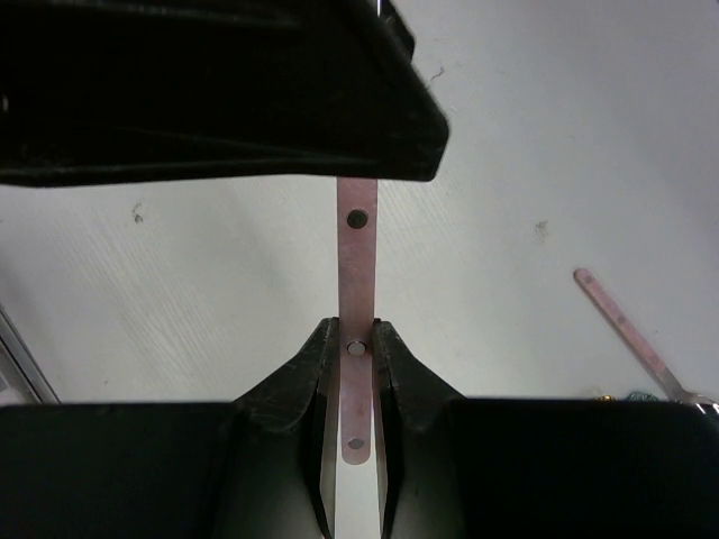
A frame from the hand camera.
**Is the serrated knife at 357,247 further away from the camera than the pink handle at 629,331? Yes or no?**
No

**What depth would a depth sensor at the camera report for pixel 209,241 in inches? Use a full sentence.**
The range from the camera to pixel 209,241 is 15.1 inches.

**Taking 8 inches as the threshold, is pixel 549,71 beyond it from the camera? Yes or no?**
Yes

**How far off is pixel 598,109 from whoever took this picture in inches? Use a full sentence.**
The camera's distance to pixel 598,109 comes out to 15.7 inches.

**The pink handle at 629,331 to the serrated knife at 357,247, how far in inches? Use a full sentence.**
Measured in 3D, the distance from the pink handle at 629,331 to the serrated knife at 357,247 is 14.4 inches.

**camera to pixel 61,316 distance pls
Report lengths in inches. Use a full sentence.**
From the lens, pixel 61,316 is about 14.8 inches away.

**i need the depth for pixel 200,193
Report lengths in inches. Use a full sentence.**
The distance between the lens and pixel 200,193 is 15.1 inches.

**Distance between pixel 200,193 and pixel 598,109 please
Report lengths in inches. Use a full sentence.**
A straight line from pixel 200,193 to pixel 598,109 would be 14.4 inches long.

